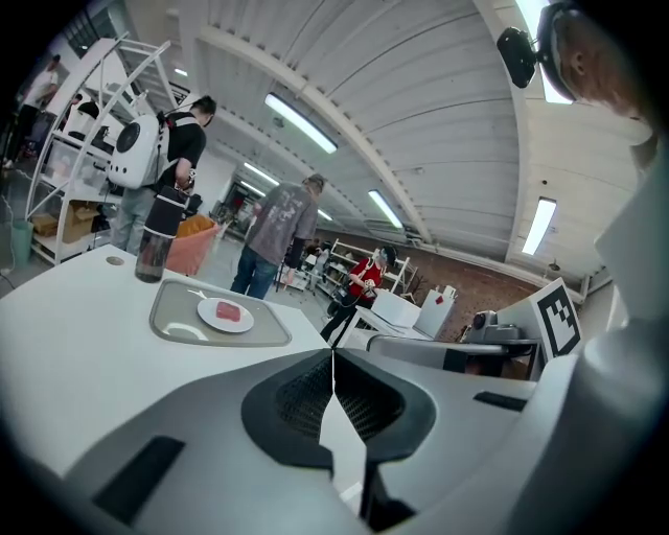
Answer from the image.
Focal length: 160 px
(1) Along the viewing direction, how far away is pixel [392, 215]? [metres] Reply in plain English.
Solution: Depth: 3.08 meters.
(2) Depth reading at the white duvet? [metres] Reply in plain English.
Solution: The camera can't see the white duvet from here.
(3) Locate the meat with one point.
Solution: [226, 310]
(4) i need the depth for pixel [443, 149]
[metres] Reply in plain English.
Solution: 1.47 meters.
